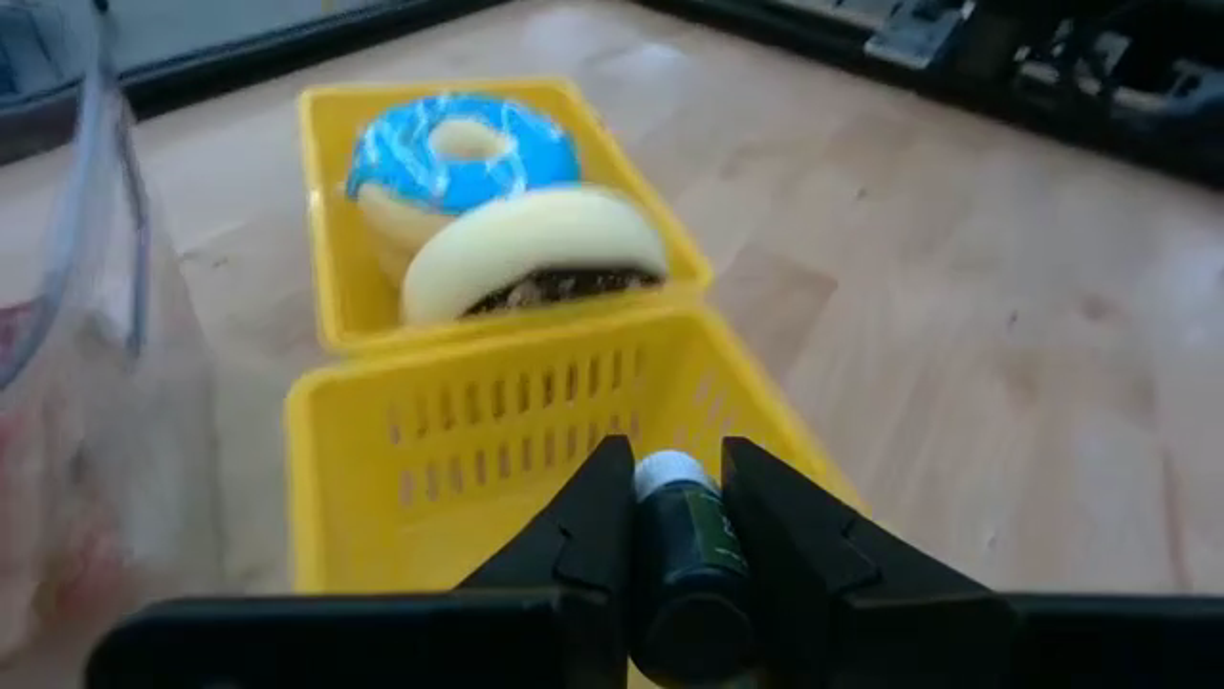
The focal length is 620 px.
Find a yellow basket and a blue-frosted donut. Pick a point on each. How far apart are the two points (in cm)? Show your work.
Yellow basket: pixel (444, 433), depth: about 16.8 cm
Blue-frosted donut: pixel (444, 182), depth: about 20.0 cm
Gap across the image: about 7.7 cm
Depth gap = 20.0 - 16.8 = 3.2 cm
Straight-line distance = sqrt(gap across the image^2 + depth gap^2) = sqrt(7.7^2 + 3.2^2) = 8.3 cm
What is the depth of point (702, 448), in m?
0.183
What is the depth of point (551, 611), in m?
0.035
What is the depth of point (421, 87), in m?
0.257
